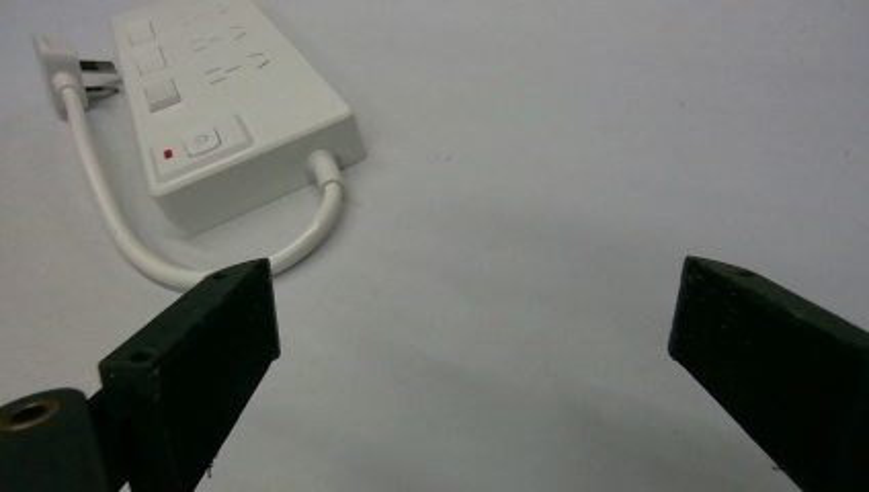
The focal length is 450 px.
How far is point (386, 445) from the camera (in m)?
0.122
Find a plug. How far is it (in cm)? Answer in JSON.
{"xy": [62, 66], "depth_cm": 24.2}
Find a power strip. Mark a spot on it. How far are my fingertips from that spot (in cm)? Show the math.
Where the fingertips would meet: pixel (469, 271), depth ≈ 11.2 cm
Power strip: pixel (236, 107), depth ≈ 19.8 cm
Forward = object depth - fingertip depth = 19.8 - 11.2 = 8.6 cm
Right of the fingertips ≈ -9.7 cm
Down from the fingertips ≈ -6.8 cm
Straight-line distance = sqrt(forward^2 + right^2 + down^2) = sqrt(8.6^2 + (-9.7)^2 + (-6.8)^2) = 14.6 cm
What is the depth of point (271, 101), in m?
0.198
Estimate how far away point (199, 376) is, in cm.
6.7
